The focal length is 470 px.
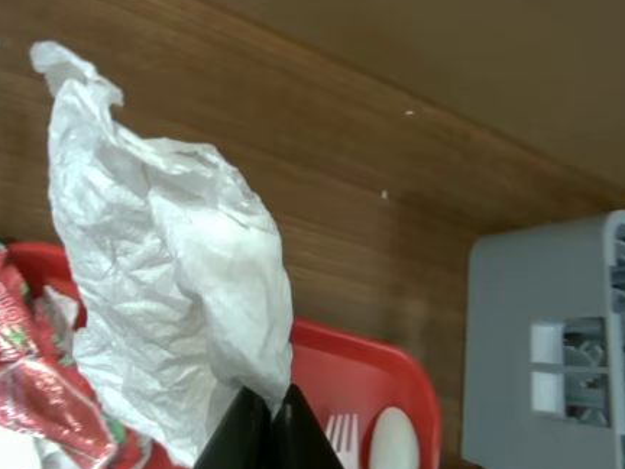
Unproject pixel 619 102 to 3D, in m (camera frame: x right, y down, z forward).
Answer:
(0.234, -0.101, 0.378)

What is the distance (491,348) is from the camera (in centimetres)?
33.4

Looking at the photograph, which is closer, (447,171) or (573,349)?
(573,349)

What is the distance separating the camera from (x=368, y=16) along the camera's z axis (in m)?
0.314

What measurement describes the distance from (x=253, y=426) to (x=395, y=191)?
0.298 m

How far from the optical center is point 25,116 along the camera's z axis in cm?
24.4

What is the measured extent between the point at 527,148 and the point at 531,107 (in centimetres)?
5.7

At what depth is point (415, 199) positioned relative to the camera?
36.4 cm

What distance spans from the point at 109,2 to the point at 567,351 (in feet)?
1.166

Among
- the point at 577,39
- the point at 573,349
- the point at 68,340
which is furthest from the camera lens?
the point at 577,39

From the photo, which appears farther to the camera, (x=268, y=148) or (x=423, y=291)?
(x=423, y=291)

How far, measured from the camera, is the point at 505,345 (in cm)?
32.4

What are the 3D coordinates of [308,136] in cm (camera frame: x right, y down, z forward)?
(-0.3, -6.8, 33.0)

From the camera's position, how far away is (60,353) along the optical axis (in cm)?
20.3

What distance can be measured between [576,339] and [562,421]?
54 mm

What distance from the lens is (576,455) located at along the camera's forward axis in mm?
268

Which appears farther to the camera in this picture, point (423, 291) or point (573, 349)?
point (423, 291)

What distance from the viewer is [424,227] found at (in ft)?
1.185

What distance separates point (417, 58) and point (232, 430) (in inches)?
13.03

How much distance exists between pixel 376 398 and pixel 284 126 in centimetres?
19.0

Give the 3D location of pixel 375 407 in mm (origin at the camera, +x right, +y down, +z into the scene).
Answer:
(40, 111, 302)

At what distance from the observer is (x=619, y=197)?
48.9 cm

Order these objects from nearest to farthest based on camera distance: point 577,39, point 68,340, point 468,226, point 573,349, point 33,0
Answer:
point 68,340 → point 33,0 → point 573,349 → point 577,39 → point 468,226
